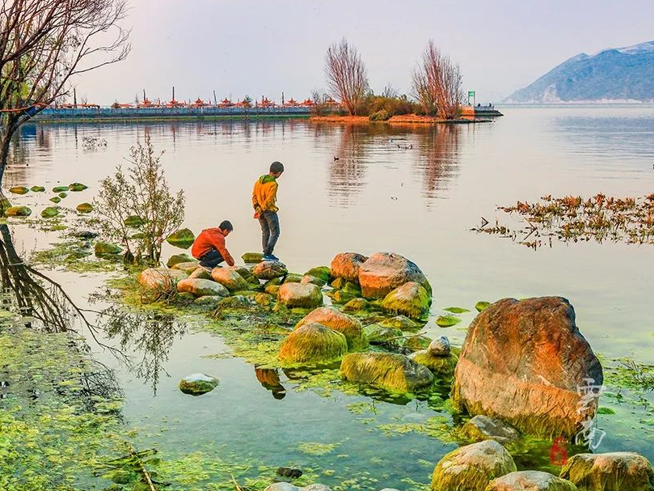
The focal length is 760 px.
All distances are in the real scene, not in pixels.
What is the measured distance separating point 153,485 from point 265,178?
9060 mm

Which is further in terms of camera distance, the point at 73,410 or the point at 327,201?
the point at 327,201

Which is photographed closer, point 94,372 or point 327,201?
point 94,372

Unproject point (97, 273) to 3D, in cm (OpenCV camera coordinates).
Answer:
(-444, 55, 1462)

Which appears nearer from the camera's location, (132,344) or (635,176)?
(132,344)

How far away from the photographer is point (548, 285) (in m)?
14.2

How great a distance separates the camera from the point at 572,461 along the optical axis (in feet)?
22.1

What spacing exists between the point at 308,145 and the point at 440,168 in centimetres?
1987

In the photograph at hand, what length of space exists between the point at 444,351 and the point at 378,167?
27997 millimetres

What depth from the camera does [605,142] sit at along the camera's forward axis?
57.6m

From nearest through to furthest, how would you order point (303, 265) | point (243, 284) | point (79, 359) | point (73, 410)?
point (73, 410) < point (79, 359) < point (243, 284) < point (303, 265)

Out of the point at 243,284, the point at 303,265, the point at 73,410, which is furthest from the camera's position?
the point at 303,265

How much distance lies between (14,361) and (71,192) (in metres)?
19.9

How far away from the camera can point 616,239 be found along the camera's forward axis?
18684mm

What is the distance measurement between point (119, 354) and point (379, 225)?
38.8 ft

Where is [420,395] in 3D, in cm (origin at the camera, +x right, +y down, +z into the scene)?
(107, 172, 866)

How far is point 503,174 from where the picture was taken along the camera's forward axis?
1324 inches

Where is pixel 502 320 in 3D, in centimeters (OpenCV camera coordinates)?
(189, 81, 815)

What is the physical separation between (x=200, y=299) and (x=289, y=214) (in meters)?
11.1

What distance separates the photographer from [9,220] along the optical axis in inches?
837

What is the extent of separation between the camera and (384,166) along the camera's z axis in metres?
37.7

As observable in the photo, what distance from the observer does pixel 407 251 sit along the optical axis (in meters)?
17.3

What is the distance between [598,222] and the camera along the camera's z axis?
2033 centimetres
